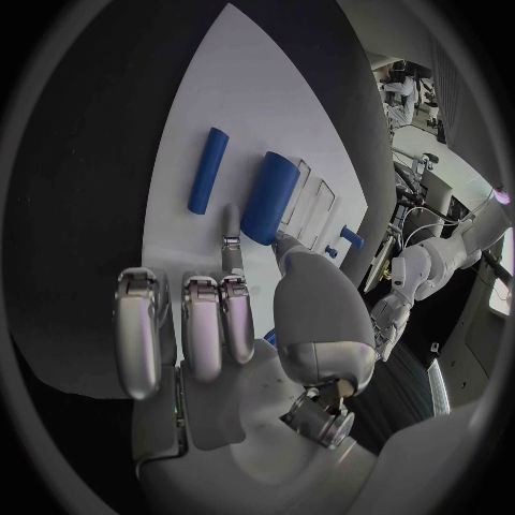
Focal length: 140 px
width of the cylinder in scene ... 3.1 centimeters
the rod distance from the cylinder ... 5.1 centimeters
